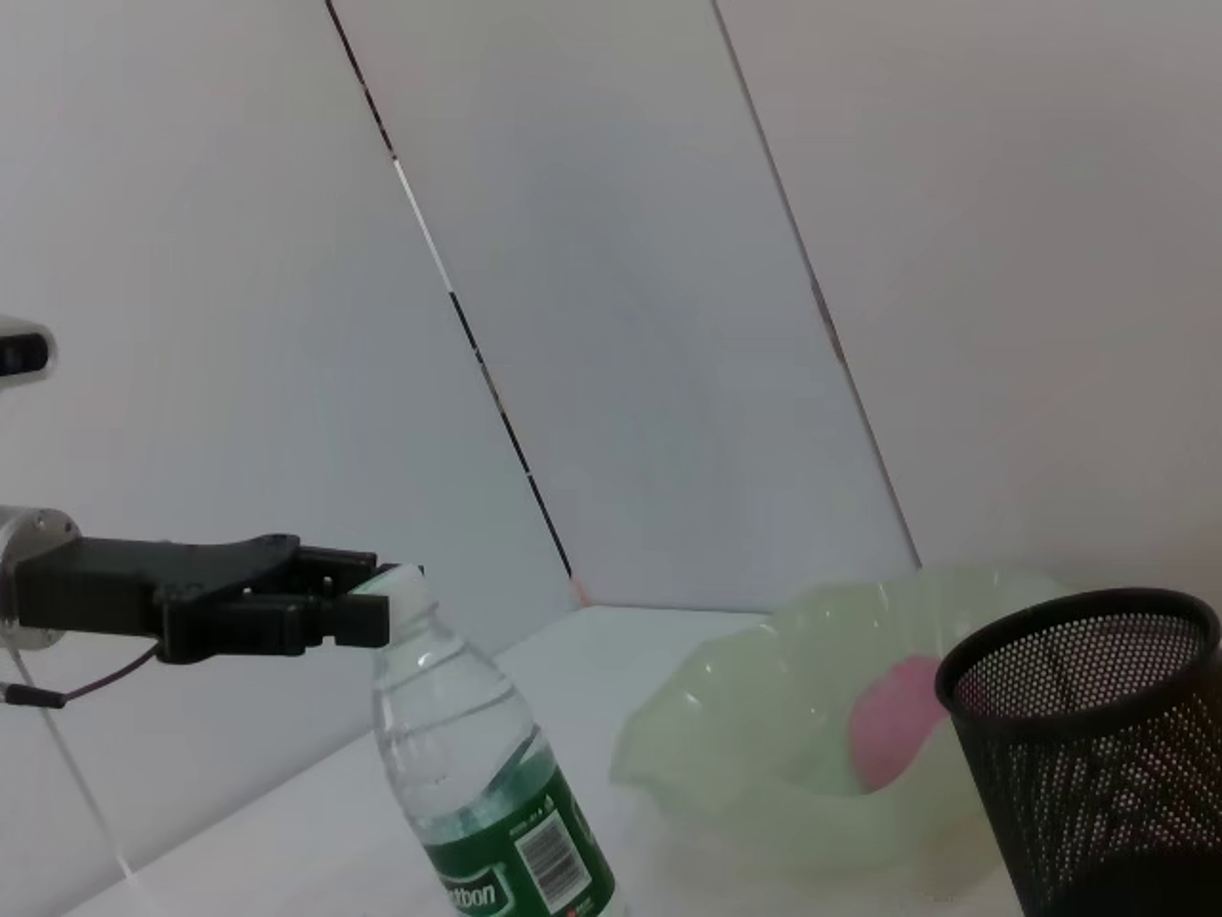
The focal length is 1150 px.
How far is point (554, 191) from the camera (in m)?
0.788
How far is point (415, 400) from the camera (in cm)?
93.6
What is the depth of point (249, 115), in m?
0.875
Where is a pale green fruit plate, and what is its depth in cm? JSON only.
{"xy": [736, 746], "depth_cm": 56.7}
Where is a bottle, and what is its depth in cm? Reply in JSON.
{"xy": [478, 782], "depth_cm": 43.3}
